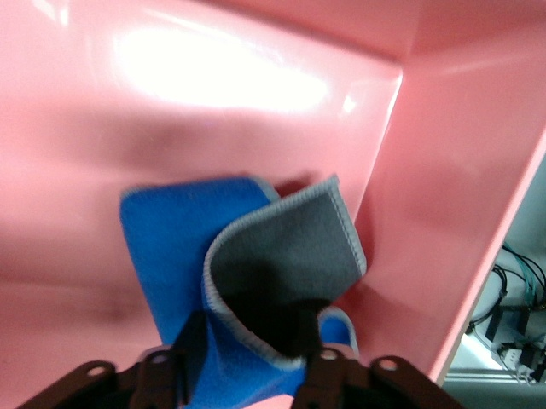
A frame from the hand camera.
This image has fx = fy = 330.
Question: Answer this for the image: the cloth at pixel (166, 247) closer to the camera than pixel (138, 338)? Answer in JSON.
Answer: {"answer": true}

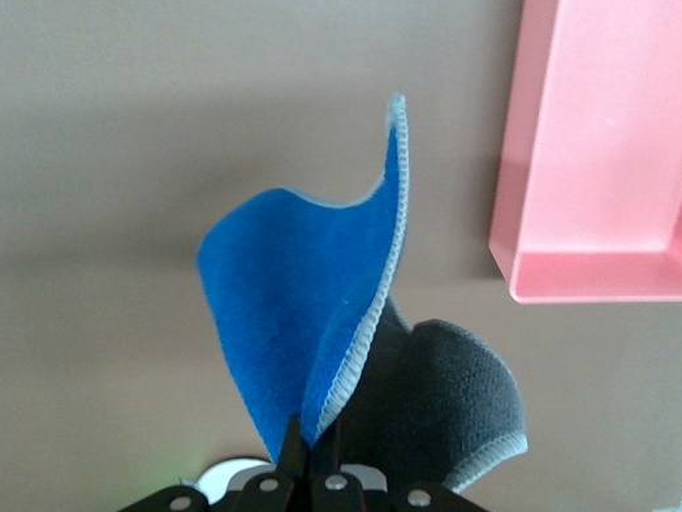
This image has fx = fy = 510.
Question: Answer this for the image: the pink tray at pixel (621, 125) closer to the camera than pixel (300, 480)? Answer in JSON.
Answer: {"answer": false}

